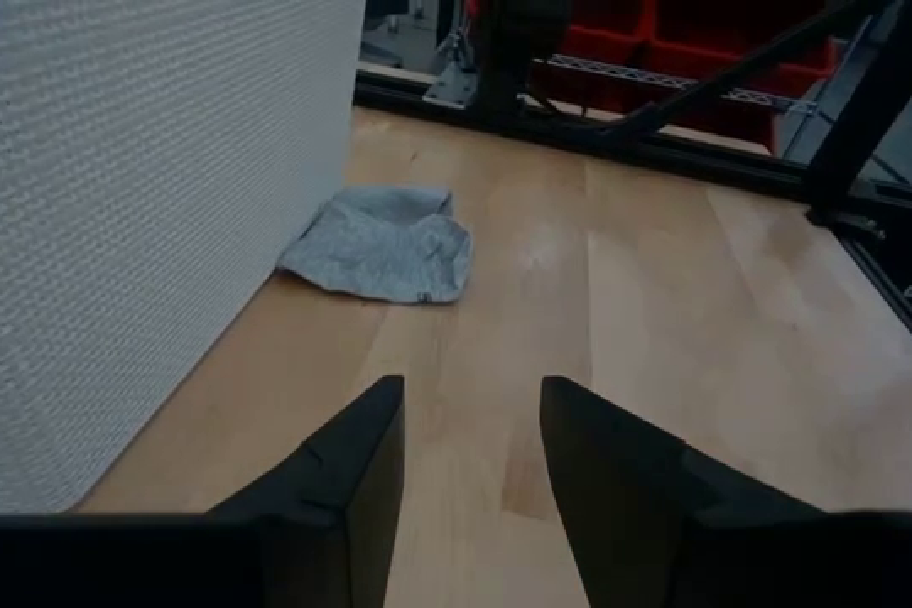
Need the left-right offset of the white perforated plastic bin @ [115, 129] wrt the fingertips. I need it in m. About 0.112 m left, I think.
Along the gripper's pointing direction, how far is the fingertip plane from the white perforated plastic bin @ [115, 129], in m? It's 0.089 m.
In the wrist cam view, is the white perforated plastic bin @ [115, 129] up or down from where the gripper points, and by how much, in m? Roughly 0.050 m up.
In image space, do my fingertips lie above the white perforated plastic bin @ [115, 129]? No.
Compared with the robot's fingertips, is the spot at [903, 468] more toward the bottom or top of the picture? The spot at [903, 468] is nearer the bottom of the picture than the robot's fingertips.
